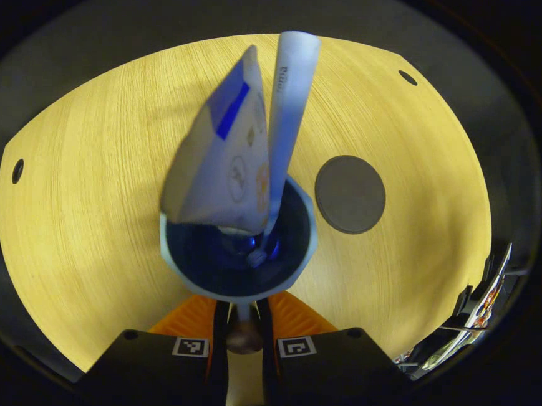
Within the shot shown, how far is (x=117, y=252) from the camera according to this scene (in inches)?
6.85

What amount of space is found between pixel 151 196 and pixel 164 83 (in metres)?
0.207

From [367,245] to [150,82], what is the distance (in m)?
0.411

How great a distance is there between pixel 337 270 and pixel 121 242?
0.250 metres

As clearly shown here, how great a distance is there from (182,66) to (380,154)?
342 millimetres

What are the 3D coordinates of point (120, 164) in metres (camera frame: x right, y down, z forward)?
(-0.186, -0.056, 0.193)

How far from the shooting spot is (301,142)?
0.224m

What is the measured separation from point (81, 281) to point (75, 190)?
0.147 meters

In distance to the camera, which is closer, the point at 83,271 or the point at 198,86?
the point at 83,271

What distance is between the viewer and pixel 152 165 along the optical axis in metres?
0.197

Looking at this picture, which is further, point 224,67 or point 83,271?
point 224,67

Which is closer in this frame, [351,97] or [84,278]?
[84,278]

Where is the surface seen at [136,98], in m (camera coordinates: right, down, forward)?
(-0.196, -0.185, 0.212)

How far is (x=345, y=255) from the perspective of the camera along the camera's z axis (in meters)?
0.210

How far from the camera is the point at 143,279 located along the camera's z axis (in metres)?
0.177

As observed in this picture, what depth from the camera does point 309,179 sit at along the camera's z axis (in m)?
0.216

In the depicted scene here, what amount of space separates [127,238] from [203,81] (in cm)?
26.5

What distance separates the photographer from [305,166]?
21.8cm

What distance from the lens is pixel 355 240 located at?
21.6 centimetres

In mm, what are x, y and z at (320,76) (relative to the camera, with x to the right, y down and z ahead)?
(90, -231, 256)

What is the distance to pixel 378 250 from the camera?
0.715 ft
